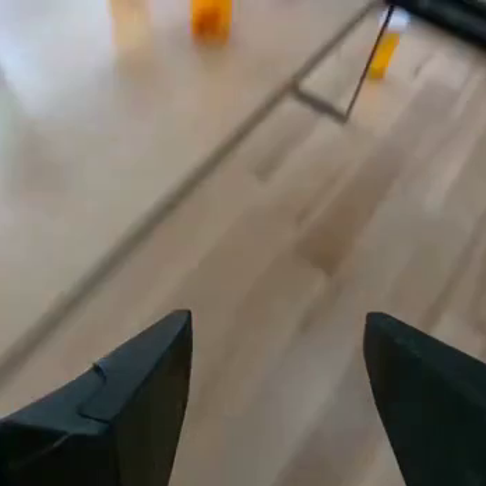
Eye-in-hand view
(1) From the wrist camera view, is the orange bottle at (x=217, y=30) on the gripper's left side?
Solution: Yes
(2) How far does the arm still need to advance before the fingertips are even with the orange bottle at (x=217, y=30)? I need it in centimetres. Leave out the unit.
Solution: 18.6
